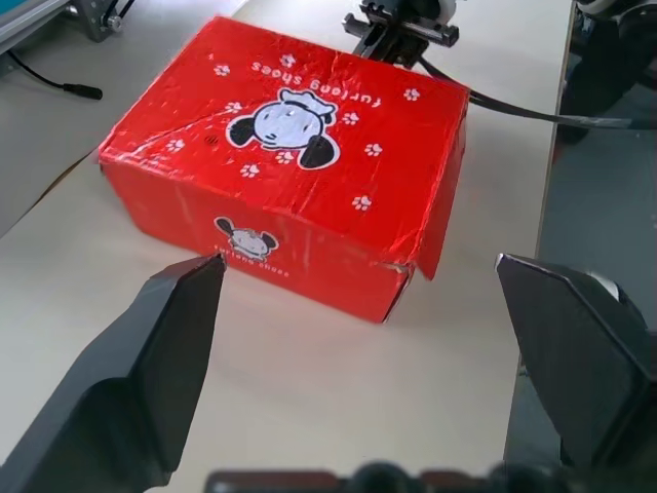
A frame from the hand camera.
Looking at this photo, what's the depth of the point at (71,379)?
The camera is 6.1 centimetres from the point at (71,379).
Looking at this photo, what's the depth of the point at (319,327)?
The camera is 27.3 centimetres from the point at (319,327).
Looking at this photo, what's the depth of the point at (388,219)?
The camera is 22.6 centimetres from the point at (388,219).
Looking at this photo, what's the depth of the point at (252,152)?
The camera is 24.5 centimetres from the point at (252,152).
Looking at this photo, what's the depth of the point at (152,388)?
The camera is 6.4 centimetres from the point at (152,388).
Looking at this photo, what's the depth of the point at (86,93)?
The camera is 38.9 centimetres from the point at (86,93).
